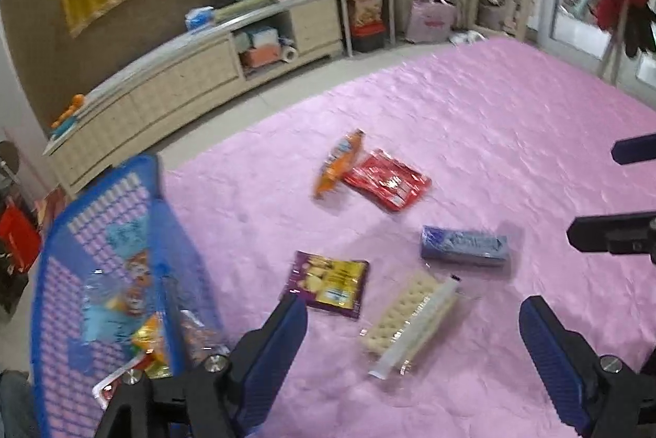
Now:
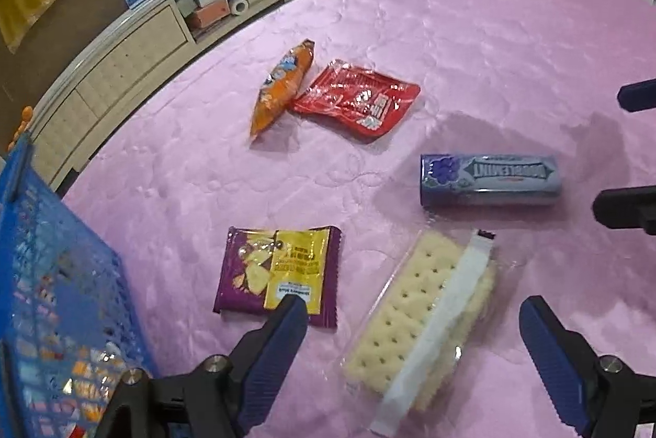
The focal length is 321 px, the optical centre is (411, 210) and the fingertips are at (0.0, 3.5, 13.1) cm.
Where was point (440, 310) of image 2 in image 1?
[420, 313]
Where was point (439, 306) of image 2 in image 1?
[420, 311]
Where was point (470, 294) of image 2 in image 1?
[438, 308]
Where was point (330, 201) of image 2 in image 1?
[366, 246]
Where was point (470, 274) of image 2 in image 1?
[440, 297]
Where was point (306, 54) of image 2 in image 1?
[358, 141]
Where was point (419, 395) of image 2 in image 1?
[401, 358]
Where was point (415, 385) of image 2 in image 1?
[399, 352]
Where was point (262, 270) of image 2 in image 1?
[318, 279]
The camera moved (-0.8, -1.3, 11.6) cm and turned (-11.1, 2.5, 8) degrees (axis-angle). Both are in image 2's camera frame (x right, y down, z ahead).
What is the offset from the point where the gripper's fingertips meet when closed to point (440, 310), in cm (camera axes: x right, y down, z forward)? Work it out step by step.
Same point in image 1: (420, 313)
Lens distortion: small
With the camera's turn undone = (420, 313) rotated by (11.1, -2.5, -8) degrees = (415, 247)
Disparity in y = 247 - 310 = -63 px
Pixels from centre = 247 - 210 = 37 px
Depth = (focal length * move down - pixels from centre * move ahead) / disparity = (321 * (-1.3) - 37 * 11.6) / (-63) = (-417.3 - 429.2) / (-63) = -846.5 / (-63) = 13.4 cm
Right of the camera ~ 1.3 cm
Down from the camera ~ 4.3 cm
Offset = (right, down, depth) - fingertips = (1.3, 4.3, 13.4) - (0.0, 3.5, 13.1) = (1.3, 0.8, 0.3) cm
Between the fingers? yes
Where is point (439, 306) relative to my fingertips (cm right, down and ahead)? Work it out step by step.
Same point in image 1: (420, 311)
Lens distortion: small
With the camera's turn undone = (420, 311) rotated by (11.1, -2.5, -8) degrees = (415, 245)
Disparity in y = 245 - 306 = -61 px
Pixels from centre = 245 - 210 = 35 px
Depth = (focal length * move down - pixels from centre * move ahead) / disparity = (321 * (-1.3) - 35 * 11.6) / (-61) = (-417.3 - 406) / (-61) = -823.3 / (-61) = 13.5 cm
Right of the camera = (x - centre x) * depth / focal length = (439 - 411) * 13.5 / 321 = 1.2 cm
Down from the camera = (y - centre y) * depth / focal length = (306 - 210) * 13.5 / 321 = 4.0 cm
Offset = (right, down, depth) - fingertips = (1.2, 4.0, 13.5) - (0.0, 3.5, 13.1) = (1.2, 0.5, 0.4) cm
Between the fingers? yes
